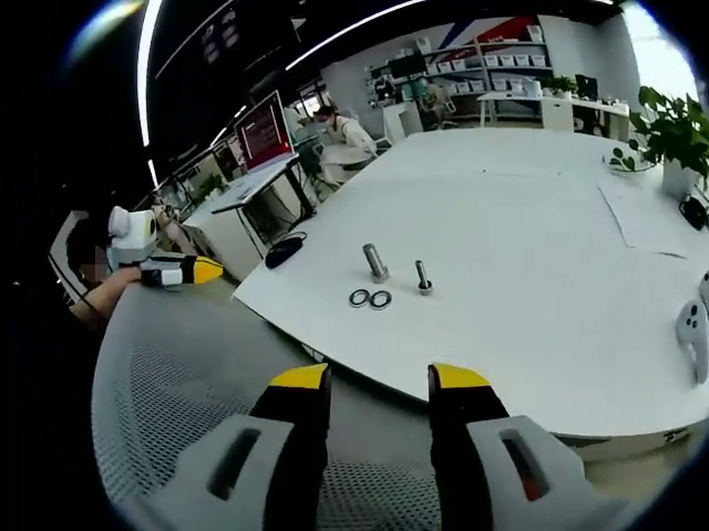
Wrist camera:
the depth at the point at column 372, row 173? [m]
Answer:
~0.829 m
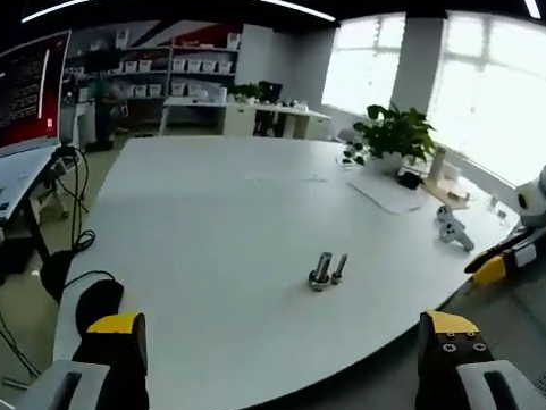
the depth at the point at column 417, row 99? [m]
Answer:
~2.363 m
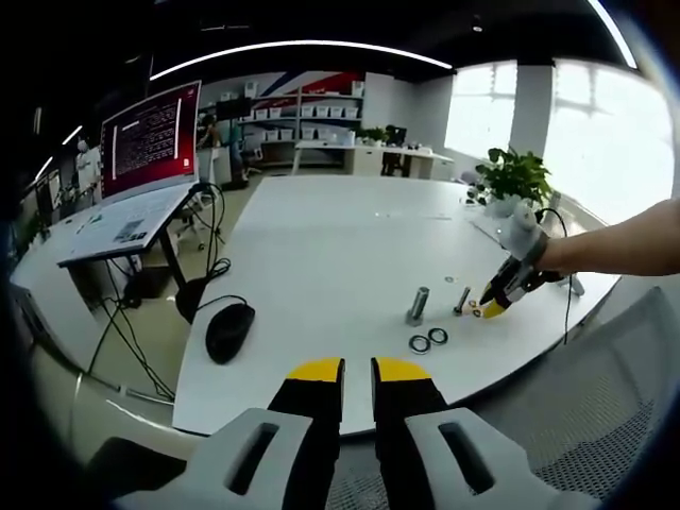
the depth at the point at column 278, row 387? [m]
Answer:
~0.247 m
